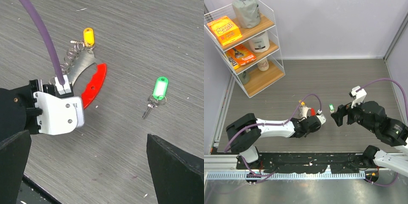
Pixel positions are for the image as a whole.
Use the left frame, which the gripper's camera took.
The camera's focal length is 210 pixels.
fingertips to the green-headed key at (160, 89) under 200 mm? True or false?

False

